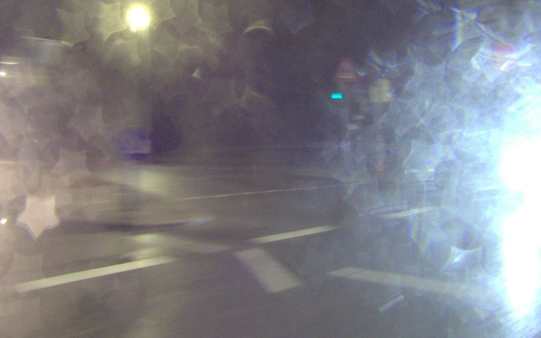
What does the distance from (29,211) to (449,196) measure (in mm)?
8209

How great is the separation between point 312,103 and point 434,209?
31882 mm

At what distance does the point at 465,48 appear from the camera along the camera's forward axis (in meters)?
17.0

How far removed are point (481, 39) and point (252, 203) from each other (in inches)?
416

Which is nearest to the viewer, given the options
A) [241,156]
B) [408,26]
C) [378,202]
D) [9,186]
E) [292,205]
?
[292,205]

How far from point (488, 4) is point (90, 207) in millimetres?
13301

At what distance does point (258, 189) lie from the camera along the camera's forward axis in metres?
12.3

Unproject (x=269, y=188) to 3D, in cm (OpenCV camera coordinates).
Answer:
(-5, 44, 1247)

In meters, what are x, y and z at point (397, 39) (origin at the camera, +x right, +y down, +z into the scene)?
(8.66, -8.65, 36.15)

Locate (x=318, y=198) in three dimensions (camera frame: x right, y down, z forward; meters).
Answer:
(0.91, 0.56, 10.38)

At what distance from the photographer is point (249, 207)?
356 inches

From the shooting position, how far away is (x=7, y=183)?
40.8 ft

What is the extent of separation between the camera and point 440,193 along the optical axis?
11.6 metres

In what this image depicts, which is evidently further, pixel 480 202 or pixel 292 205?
pixel 480 202

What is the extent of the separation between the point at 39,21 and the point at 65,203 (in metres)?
27.2

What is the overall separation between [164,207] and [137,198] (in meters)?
1.67

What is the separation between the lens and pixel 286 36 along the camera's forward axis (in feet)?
113

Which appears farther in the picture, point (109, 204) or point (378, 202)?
point (378, 202)

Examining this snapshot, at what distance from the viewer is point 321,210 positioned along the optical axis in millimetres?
8925

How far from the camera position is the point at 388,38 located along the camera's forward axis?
33.4 meters

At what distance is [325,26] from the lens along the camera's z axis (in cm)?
3300

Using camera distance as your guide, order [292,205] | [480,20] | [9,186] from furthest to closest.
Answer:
[480,20]
[9,186]
[292,205]

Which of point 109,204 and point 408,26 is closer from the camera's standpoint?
point 109,204
